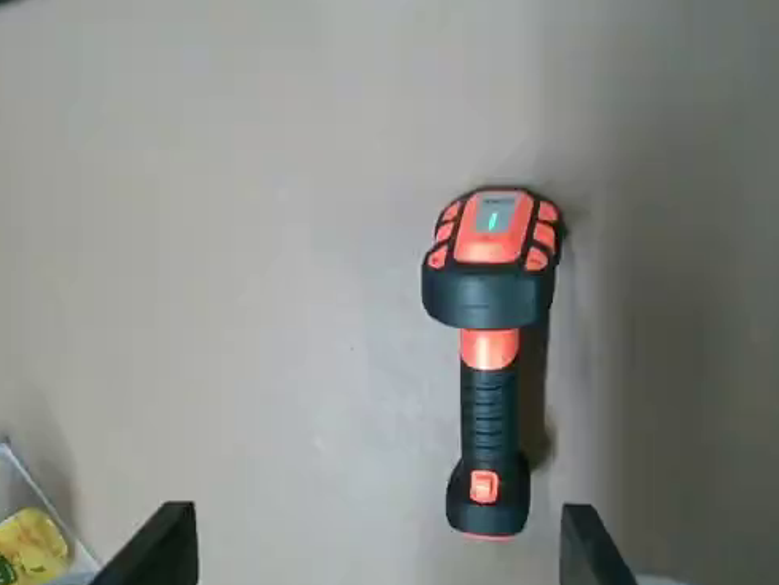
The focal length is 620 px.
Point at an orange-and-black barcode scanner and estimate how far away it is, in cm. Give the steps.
Position in the image: (489, 351)
Opposite edges: (457, 529), (500, 187)
Span in the image = sqrt((500 - 457)^2 + (529 - 187)^2) = 345 px
Physical span: about 20.0 cm
Depth = focal length * physical span / span in the image = 620 * 20.0 / 345 = 35.9 cm
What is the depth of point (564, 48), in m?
0.35
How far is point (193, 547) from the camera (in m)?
0.14
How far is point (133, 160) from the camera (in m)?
0.43
